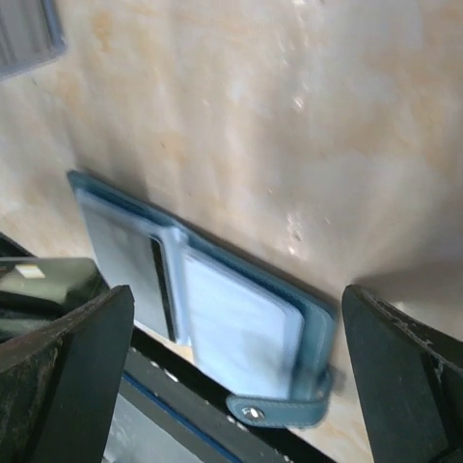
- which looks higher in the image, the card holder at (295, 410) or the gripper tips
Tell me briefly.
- In the image, the gripper tips appear higher than the card holder at (295, 410).
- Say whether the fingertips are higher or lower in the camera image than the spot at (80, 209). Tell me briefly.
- In the camera image, the fingertips appear lower than the spot at (80, 209).
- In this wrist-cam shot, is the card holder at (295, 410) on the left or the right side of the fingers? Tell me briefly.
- To bring the tool in line with the card holder at (295, 410), nudge it right.
